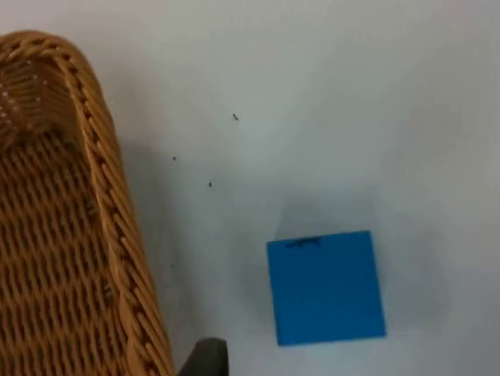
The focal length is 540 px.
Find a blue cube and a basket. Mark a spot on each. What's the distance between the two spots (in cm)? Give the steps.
Blue cube: pixel (324, 277), depth ≈ 25.2 cm
Basket: pixel (70, 343), depth ≈ 29.8 cm
Offset in the image plane ≈ 13.9 cm
Depth offset = 29.8 - 25.2 = 4.6 cm
Total distance = √(offset in the image plane² + depth offset²) = √(13.9² + 4.6²) = 14.6 cm
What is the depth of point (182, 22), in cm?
34.0
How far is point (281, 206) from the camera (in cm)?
31.2
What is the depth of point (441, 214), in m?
0.30
